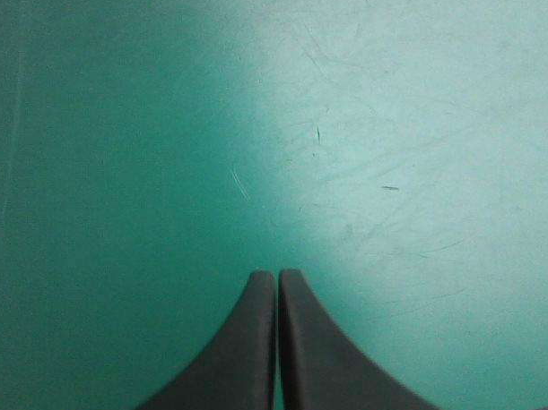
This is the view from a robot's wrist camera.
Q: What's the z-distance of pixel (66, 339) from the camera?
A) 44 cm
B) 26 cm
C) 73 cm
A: B
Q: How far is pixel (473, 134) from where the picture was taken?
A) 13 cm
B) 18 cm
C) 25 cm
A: C
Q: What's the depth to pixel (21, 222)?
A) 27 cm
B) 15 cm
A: A
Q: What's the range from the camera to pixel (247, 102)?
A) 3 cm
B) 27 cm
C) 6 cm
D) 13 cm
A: B
